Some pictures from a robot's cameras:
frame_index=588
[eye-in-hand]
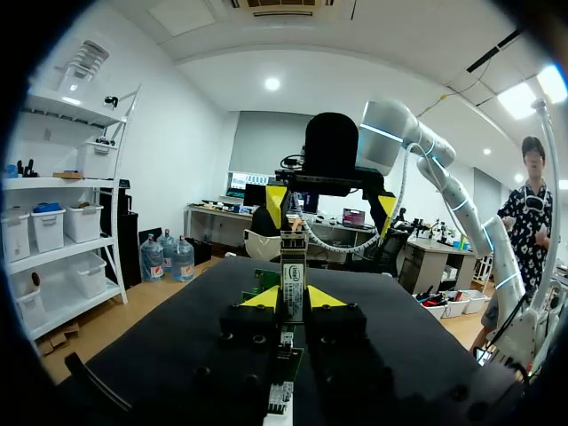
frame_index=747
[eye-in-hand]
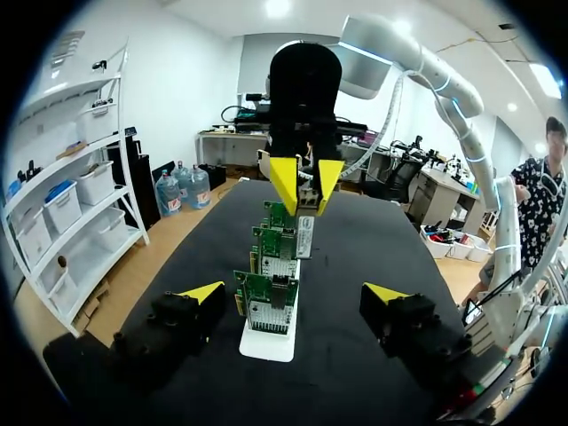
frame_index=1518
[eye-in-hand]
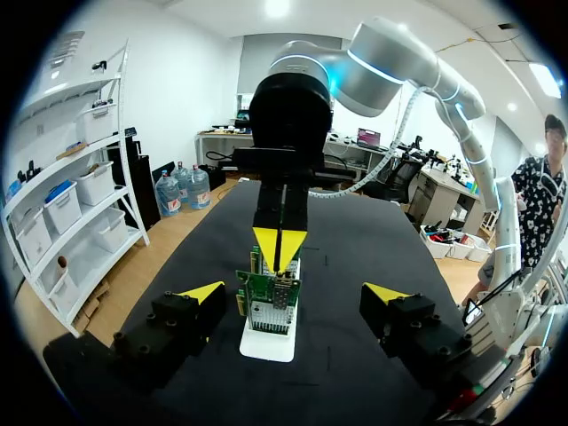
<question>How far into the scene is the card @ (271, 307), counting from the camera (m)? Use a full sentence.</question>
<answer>The estimated depth of the card @ (271, 307) from the camera is 0.19 meters.</answer>
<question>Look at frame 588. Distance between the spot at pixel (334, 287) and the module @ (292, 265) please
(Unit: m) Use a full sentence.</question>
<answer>Measured in 3D, the distance from the spot at pixel (334, 287) to the module @ (292, 265) is 0.50 meters.</answer>
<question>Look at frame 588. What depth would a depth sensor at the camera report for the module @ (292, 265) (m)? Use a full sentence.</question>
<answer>Along the camera's viewing axis, the module @ (292, 265) is 0.12 meters out.</answer>
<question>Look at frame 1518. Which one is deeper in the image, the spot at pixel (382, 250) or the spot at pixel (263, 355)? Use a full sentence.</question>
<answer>Between the spot at pixel (263, 355) and the spot at pixel (382, 250), the one lying at greater depth is the spot at pixel (382, 250).</answer>
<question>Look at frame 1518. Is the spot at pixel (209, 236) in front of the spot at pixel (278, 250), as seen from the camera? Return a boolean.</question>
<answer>false</answer>
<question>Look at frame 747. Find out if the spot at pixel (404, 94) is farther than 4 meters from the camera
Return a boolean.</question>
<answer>false</answer>
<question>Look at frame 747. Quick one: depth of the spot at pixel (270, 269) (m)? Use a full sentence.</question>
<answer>Judging by eye, the spot at pixel (270, 269) is 0.26 meters from the camera.</answer>
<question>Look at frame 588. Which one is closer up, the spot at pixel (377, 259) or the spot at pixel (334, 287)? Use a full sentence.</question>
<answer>Between the spot at pixel (377, 259) and the spot at pixel (334, 287), the one closer to the camera is the spot at pixel (334, 287).</answer>
